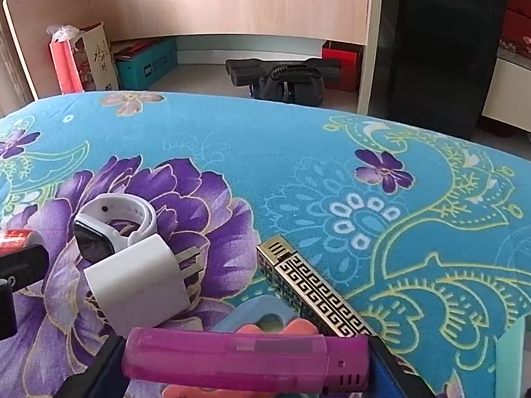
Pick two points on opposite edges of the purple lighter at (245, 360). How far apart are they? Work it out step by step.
Actual span ≈ 1.8 cm
Endpoints: (244, 390), (246, 334)
Span in the image = √((246 − 244)² + (390 − 334)²) = 56 px
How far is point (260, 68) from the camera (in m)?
1.065
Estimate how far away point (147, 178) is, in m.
0.248
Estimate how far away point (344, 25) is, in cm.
101.6
